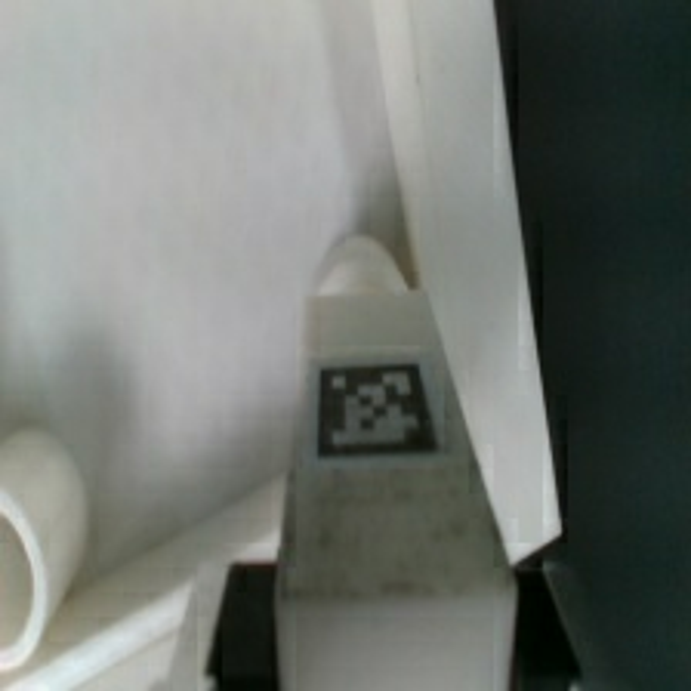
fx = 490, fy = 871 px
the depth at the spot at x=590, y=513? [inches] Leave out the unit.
6.6
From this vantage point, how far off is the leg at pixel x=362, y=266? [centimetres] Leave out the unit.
13.8
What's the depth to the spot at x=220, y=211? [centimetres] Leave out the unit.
15.1
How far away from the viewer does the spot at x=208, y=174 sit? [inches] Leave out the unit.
5.9
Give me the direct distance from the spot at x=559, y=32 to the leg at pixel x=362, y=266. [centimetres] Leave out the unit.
7.3
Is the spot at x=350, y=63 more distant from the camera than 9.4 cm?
Yes
